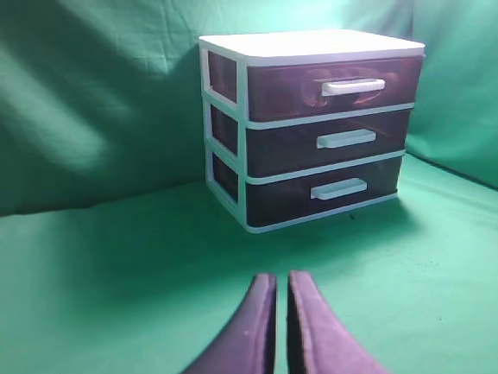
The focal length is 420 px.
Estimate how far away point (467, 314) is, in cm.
56.5
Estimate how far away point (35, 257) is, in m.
0.612
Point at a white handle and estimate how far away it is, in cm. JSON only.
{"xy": [326, 192], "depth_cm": 73.3}
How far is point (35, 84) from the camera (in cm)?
67.6
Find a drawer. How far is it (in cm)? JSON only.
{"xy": [282, 92], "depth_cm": 63.3}
